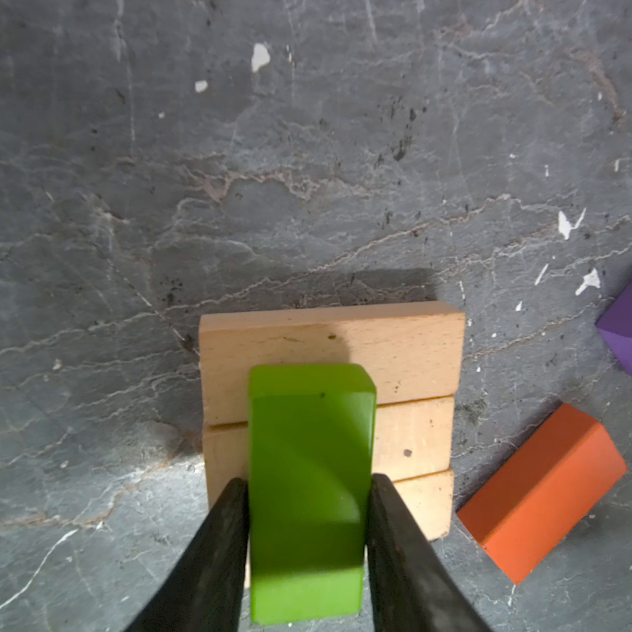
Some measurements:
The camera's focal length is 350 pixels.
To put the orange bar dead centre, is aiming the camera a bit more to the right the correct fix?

yes

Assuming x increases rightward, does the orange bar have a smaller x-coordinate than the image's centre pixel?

no

